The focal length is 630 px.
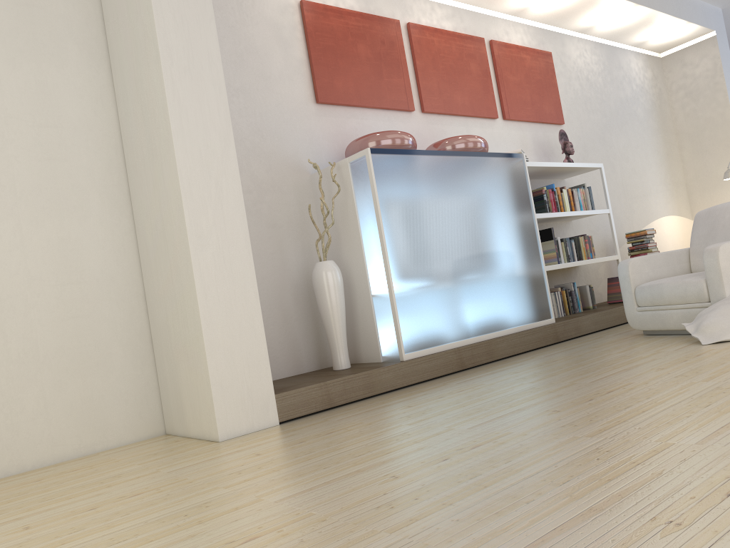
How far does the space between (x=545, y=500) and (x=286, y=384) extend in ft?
7.85

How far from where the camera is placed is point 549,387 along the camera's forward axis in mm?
3170

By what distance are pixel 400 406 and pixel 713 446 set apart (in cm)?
175

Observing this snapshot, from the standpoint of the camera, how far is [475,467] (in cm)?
198

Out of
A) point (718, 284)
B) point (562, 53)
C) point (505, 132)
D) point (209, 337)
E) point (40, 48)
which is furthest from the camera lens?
point (562, 53)

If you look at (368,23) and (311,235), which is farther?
(368,23)

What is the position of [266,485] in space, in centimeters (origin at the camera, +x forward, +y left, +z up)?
(218, 34, -73)

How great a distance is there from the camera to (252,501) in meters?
2.02

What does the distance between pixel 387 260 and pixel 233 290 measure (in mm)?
1131

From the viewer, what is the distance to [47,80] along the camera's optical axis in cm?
360

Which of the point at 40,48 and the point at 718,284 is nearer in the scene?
the point at 40,48

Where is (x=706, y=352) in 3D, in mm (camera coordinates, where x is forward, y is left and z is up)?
(3428, -1854, -423)

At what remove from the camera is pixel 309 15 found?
479cm

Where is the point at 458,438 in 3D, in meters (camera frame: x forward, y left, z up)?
(2.40, -0.35, -0.62)

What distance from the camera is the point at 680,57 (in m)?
8.34

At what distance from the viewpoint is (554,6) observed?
21.2 feet

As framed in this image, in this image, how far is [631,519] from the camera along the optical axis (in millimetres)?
1382

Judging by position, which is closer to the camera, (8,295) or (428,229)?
(8,295)

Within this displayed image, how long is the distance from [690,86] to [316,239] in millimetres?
6301

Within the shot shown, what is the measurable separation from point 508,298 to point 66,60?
11.0 feet

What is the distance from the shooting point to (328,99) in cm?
479

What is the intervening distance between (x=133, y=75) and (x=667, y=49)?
7440mm

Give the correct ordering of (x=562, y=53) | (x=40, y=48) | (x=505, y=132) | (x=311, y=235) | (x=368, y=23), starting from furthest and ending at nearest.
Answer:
(x=562, y=53) > (x=505, y=132) > (x=368, y=23) > (x=311, y=235) > (x=40, y=48)
